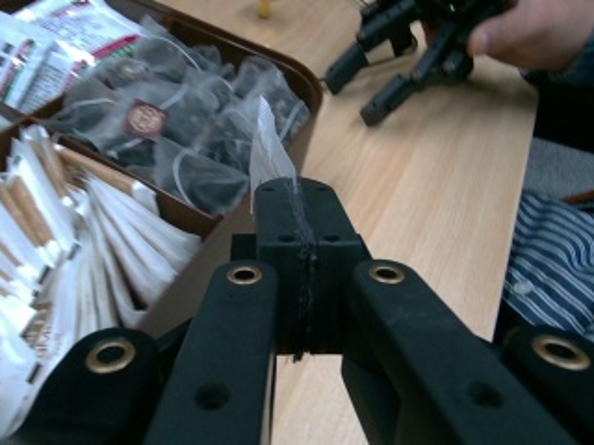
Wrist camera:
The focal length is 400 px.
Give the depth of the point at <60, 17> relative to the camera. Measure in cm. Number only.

25.6

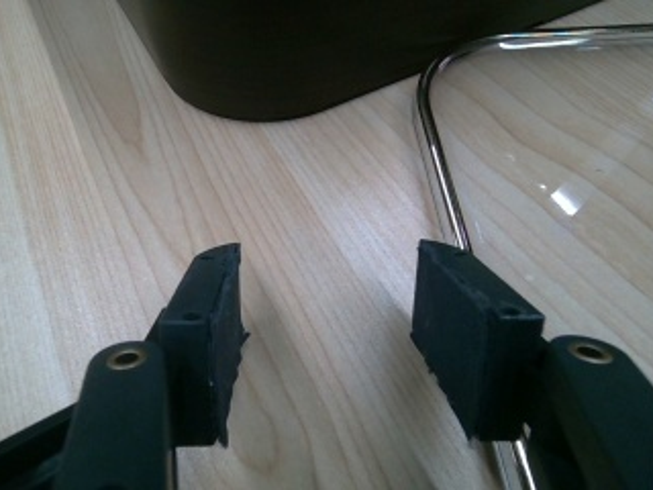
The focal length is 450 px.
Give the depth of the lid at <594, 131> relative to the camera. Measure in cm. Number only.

14.8

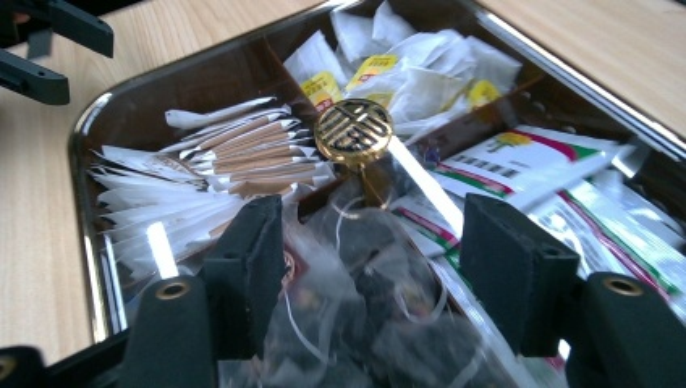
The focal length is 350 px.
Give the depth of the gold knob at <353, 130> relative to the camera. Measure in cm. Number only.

14.8

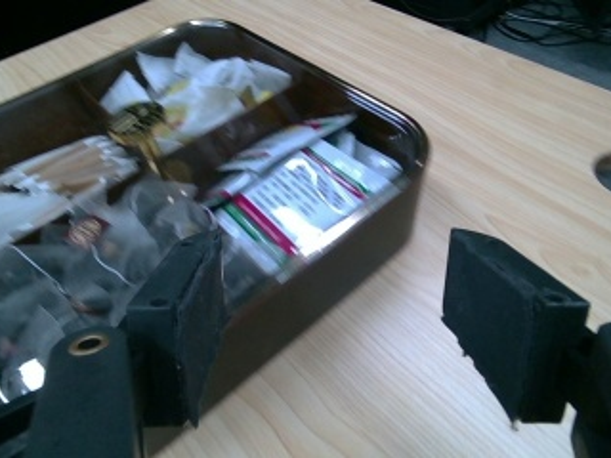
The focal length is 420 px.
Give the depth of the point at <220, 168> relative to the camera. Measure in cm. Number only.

27.2

